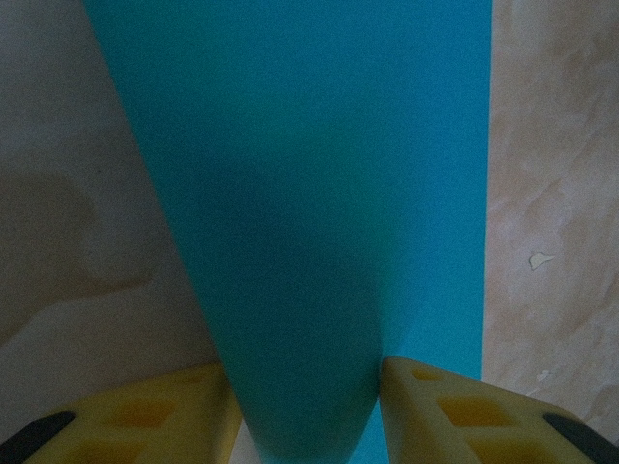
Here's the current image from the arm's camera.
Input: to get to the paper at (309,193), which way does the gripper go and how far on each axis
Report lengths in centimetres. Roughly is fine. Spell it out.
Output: right by zero centimetres, up by five centimetres and forward by zero centimetres
